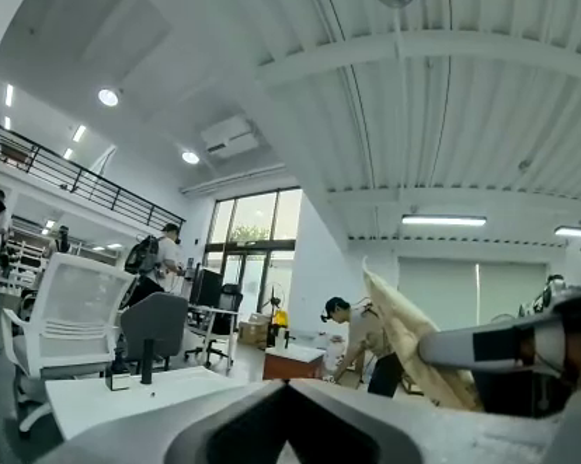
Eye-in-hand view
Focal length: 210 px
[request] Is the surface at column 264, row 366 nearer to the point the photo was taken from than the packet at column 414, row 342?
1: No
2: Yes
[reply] 1
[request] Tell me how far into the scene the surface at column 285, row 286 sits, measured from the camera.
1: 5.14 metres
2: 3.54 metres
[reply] 1
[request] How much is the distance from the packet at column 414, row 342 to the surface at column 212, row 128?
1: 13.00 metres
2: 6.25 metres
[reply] 2
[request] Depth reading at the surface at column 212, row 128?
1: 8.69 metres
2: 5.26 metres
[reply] 2
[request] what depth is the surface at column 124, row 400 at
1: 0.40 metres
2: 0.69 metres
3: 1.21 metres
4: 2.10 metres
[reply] 1
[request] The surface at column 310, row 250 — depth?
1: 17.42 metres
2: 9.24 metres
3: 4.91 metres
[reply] 3
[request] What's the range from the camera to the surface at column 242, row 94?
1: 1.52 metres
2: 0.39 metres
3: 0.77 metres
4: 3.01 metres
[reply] 1
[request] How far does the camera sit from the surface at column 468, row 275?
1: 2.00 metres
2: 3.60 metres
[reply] 2
